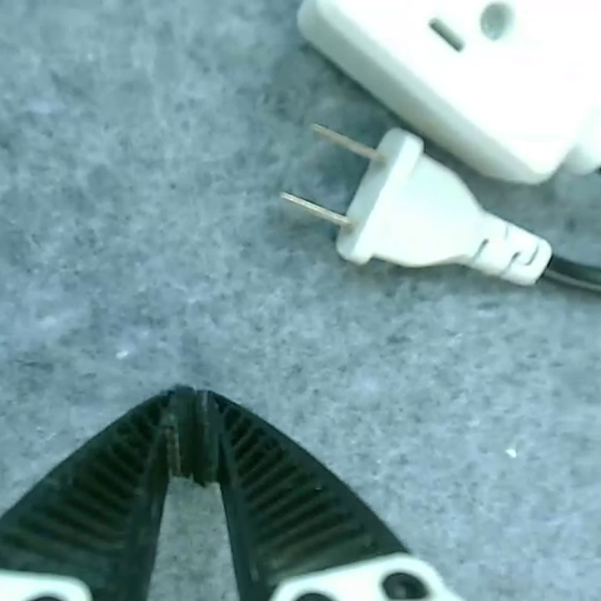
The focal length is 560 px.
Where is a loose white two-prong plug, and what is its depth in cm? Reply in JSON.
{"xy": [413, 213], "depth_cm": 10.0}
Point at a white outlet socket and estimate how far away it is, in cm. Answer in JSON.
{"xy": [476, 69], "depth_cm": 8.6}
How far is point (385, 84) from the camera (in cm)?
9.3
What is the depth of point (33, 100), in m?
0.104
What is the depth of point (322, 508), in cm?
8.9
